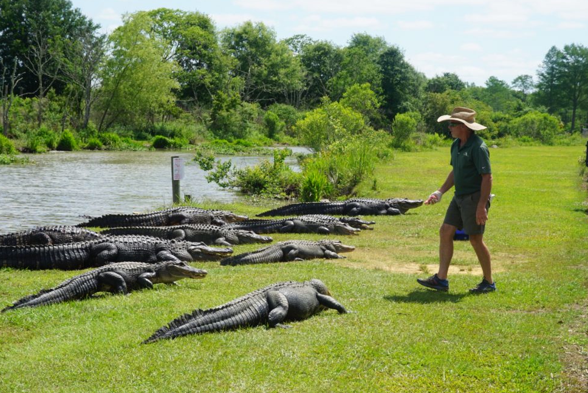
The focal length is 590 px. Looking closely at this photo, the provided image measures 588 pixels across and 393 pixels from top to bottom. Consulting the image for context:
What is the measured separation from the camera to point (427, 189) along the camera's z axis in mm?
17789

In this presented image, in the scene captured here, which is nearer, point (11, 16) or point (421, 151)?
point (421, 151)

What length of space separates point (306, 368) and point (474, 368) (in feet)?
3.93

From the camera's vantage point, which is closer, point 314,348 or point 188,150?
point 314,348

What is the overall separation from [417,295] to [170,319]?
102 inches

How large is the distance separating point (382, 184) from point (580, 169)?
9.74 metres

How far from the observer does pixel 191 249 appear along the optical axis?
26.9 feet

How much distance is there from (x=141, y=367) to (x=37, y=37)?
55172 mm

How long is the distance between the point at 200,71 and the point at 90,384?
58.0 m

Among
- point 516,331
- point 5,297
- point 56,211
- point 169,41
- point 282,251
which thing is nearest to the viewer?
point 516,331

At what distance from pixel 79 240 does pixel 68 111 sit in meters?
38.8

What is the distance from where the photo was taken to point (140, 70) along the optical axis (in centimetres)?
4604

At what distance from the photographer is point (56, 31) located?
52.2m

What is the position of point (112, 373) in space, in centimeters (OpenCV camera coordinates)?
(-126, 123, 409)

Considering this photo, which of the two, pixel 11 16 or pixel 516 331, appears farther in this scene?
pixel 11 16

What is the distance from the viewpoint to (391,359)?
14.3 feet

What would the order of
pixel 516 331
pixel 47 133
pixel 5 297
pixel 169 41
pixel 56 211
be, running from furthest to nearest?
pixel 169 41, pixel 47 133, pixel 56 211, pixel 5 297, pixel 516 331

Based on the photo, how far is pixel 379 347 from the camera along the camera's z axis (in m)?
4.59

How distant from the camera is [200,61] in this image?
62618 millimetres

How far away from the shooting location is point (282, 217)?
12.6 meters

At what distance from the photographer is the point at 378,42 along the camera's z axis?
78.4 meters

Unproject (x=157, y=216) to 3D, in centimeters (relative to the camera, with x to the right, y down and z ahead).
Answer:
(-263, 39, 1133)

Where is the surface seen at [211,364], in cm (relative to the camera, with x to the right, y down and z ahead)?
(-59, 120, 422)
